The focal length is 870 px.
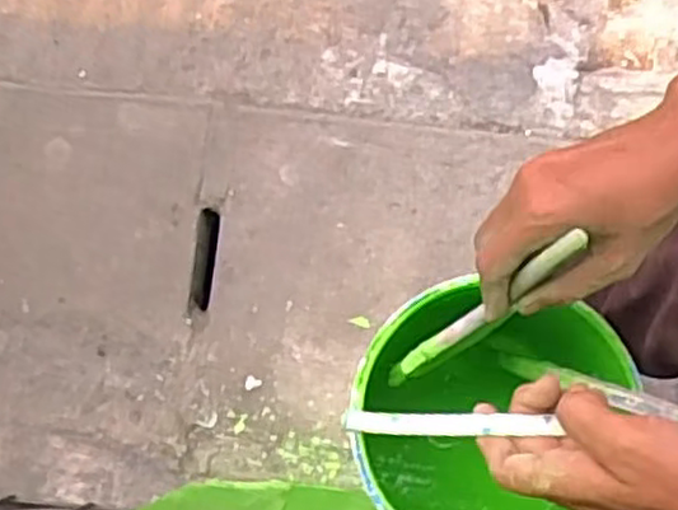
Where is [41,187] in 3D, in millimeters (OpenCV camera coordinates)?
(-468, -106, 1367)

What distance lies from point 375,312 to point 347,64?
0.414 metres

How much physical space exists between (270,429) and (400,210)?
0.382 m

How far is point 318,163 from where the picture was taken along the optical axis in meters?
1.346

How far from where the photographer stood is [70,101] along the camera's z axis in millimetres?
1384

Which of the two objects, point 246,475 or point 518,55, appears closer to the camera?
point 246,475

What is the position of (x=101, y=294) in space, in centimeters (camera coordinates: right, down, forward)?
(-36.5, 6.1, 132.8)

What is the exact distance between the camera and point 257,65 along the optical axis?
141.5cm

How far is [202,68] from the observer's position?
1.410 m

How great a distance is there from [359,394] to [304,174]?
0.830 metres

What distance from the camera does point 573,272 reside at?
448 mm

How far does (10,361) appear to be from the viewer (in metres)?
1.302

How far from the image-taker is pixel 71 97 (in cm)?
138.5

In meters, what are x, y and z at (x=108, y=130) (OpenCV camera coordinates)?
(-0.361, -0.195, 1.369)

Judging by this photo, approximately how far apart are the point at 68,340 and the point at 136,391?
0.134 meters

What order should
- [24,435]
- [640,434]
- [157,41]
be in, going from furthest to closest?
[157,41] > [24,435] > [640,434]

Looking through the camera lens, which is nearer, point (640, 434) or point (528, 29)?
point (640, 434)

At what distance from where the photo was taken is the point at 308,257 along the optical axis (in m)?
1.310

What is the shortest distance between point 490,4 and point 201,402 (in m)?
0.810

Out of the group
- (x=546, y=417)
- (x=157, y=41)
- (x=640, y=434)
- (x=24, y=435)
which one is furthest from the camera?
(x=157, y=41)

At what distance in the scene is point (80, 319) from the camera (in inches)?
51.87

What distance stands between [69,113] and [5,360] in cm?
39.7
